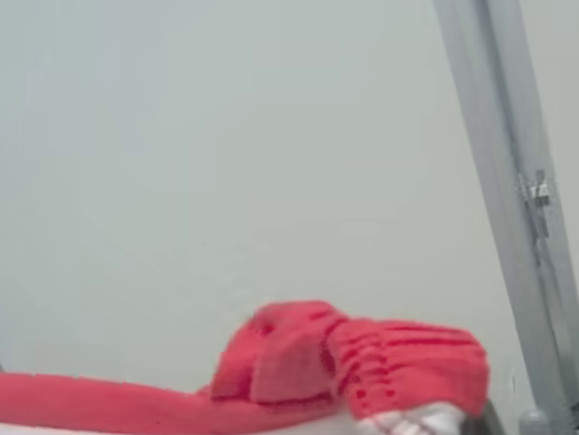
**Question:** I want to know how far point (121, 40) is from the camera. I need it in centimetres.
**Answer:** ~91.2 cm

**Question:** What's the distance to point (504, 340) from the camera position? I need it in centimetres.
**Answer:** ~70.1 cm

**Question:** So which is further, point (373, 199) or point (175, 224)?
**Answer:** point (175, 224)

**Question:** Check whether the distance from the camera to point (462, 41) is below 40 cm. Answer yes or no.
**Answer:** no

**Question:** I need the actual distance from point (572, 36) to point (151, 334), not the on-screen one. I need it in centimetres.
**Answer:** ~71.3 cm

